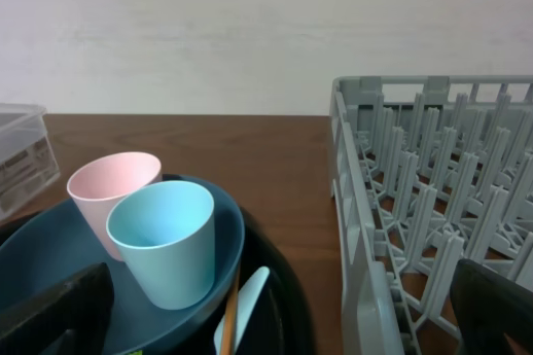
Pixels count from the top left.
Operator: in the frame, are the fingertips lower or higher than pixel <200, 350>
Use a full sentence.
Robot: In the frame, the fingertips appear higher than pixel <200, 350>.
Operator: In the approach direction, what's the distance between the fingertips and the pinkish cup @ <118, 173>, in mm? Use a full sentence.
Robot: Along the gripper's pointing direction, the pinkish cup @ <118, 173> lies ahead of the fingertips by 205mm.
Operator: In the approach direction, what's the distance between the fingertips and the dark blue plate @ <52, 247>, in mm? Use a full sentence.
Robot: Along the gripper's pointing direction, the dark blue plate @ <52, 247> lies ahead of the fingertips by 168mm.
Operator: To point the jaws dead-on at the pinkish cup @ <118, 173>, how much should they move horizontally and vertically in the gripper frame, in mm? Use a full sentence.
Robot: To center the pinkish cup @ <118, 173> on the tool axis, the gripper moves 152mm to the left and 61mm down.
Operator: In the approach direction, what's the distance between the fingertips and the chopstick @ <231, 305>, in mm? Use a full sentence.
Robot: Along the gripper's pointing direction, the chopstick @ <231, 305> lies ahead of the fingertips by 110mm.
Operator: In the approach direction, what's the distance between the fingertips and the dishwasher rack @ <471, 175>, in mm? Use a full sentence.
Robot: Along the gripper's pointing direction, the dishwasher rack @ <471, 175> lies ahead of the fingertips by 200mm.
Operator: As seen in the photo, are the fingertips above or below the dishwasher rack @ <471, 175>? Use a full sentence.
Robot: The fingertips appear below the dishwasher rack @ <471, 175> in the photo.
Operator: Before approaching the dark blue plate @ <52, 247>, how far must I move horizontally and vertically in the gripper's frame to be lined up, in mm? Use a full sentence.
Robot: To line the gripper up with the dark blue plate @ <52, 247> in its own frame, it should move 207mm to the left and 117mm down.
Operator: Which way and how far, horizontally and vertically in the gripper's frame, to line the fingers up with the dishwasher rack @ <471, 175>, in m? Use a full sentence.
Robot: The in-plane displacement from the gripper axis to the dishwasher rack @ <471, 175> amounts to 0.170m to the right and 0.059m down.
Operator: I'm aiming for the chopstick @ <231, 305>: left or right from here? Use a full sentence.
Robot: To line up with the chopstick @ <231, 305>, the gripper must shift left.
